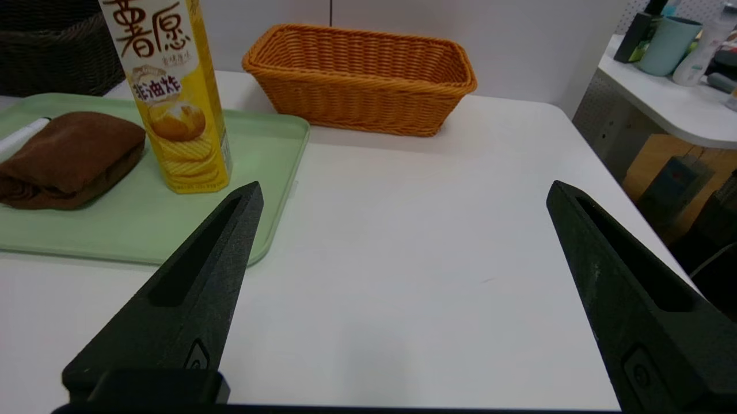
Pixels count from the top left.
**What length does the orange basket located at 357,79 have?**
Roughly 0.270m.

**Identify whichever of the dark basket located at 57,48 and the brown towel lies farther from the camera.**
The dark basket is the more distant one.

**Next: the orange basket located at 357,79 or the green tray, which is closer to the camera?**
The green tray is closest.

